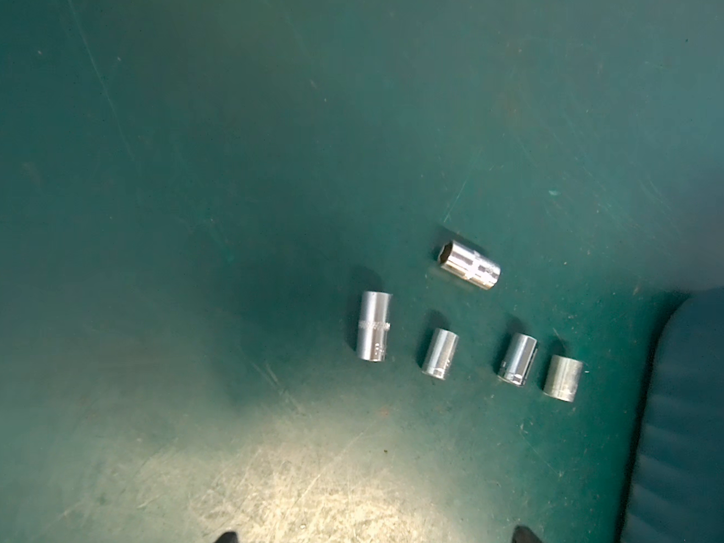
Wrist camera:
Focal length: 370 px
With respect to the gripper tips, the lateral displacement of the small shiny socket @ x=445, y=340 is 1.1 inches to the right.
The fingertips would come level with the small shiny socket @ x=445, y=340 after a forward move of 2.7 inches.
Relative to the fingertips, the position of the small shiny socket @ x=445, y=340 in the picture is higher.
